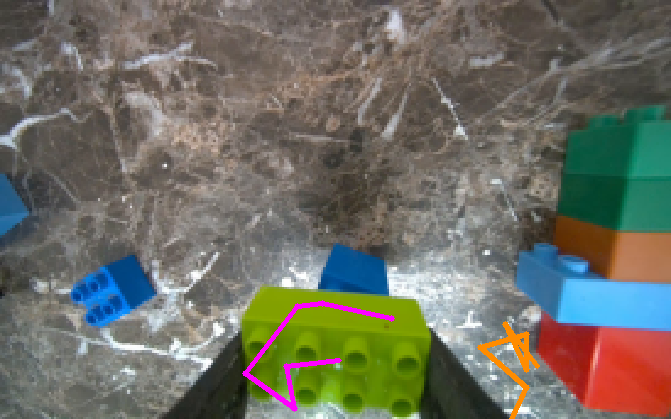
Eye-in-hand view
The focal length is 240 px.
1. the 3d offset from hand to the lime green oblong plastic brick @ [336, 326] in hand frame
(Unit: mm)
right 0; up 21; back 10
